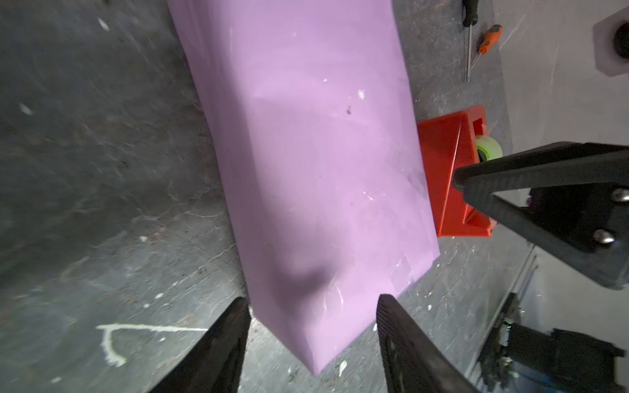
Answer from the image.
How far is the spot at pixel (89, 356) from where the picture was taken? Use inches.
~4.6 in
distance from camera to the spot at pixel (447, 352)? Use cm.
~32.7 cm
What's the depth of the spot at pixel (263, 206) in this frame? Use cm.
~10.3 cm
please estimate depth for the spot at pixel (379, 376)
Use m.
~0.242 m
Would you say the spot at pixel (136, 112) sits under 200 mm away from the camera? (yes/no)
yes
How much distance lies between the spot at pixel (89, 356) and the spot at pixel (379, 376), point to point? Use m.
~0.254 m
